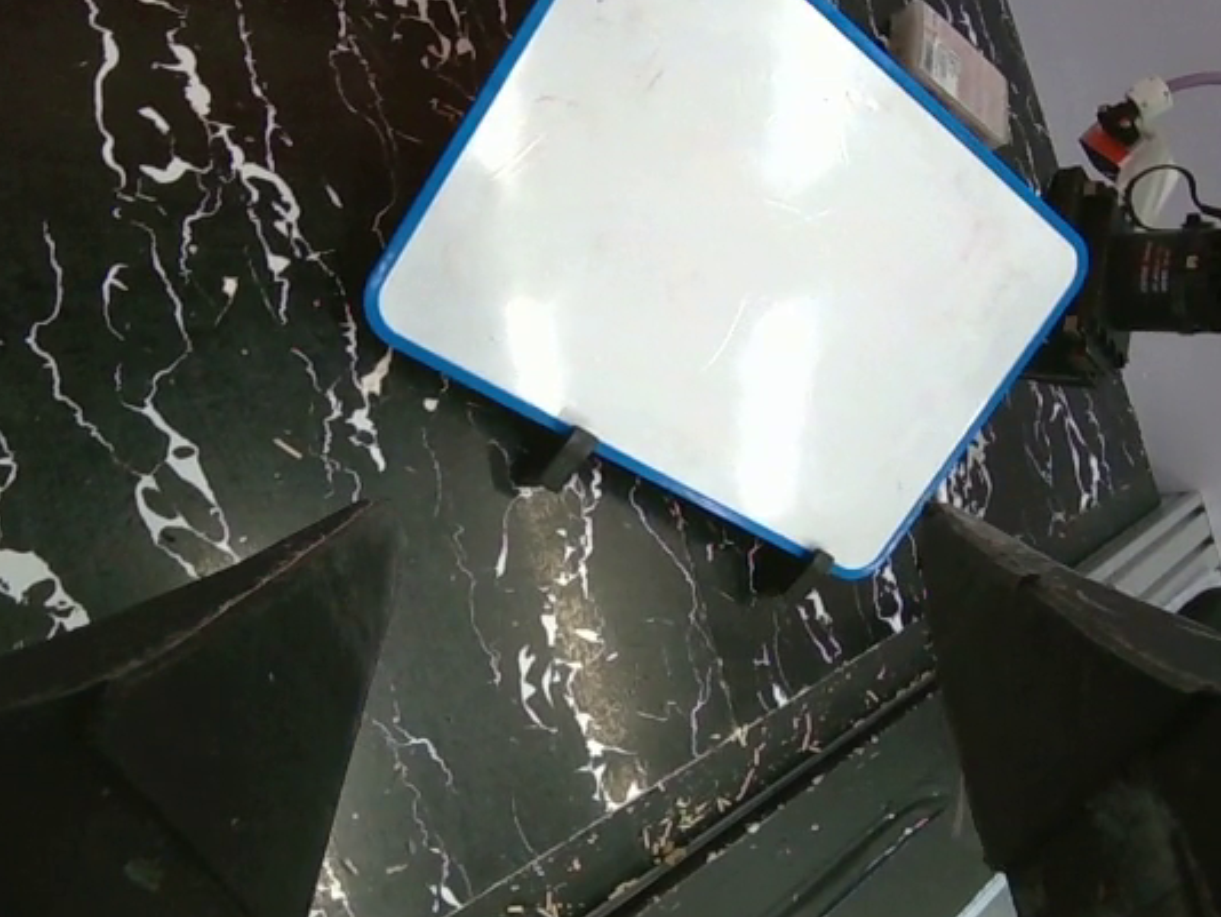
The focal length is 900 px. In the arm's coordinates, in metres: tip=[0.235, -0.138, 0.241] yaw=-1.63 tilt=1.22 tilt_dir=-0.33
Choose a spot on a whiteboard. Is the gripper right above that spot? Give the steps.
Whiteboard: pixel (700, 238)
Spot straight below the gripper: (277, 578)
Error right in the image ≈ 0.133 m
Error up in the image ≈ 0.144 m
Image right, in the arm's axes = (cos(yaw), sin(yaw)) = (cos(-1.63), sin(-1.63)) = (-0.059, -0.998)
Image up, in the arm's axes = (-sin(yaw), cos(yaw)) = (0.998, -0.059)
Move = error right × image right + error up × image up = 0.133 × (-0.059, -0.998) + 0.144 × (0.998, -0.059) = (0.136, -0.141) m
Target = tip + move = (0.235, -0.138) + (0.136, -0.141) = (0.371, -0.279) m
Length of the move = √(0.136² + (-0.141)²) = 0.196 m
Lined up (within 0.02 m)? 0.196 ≥ 0.02, so no
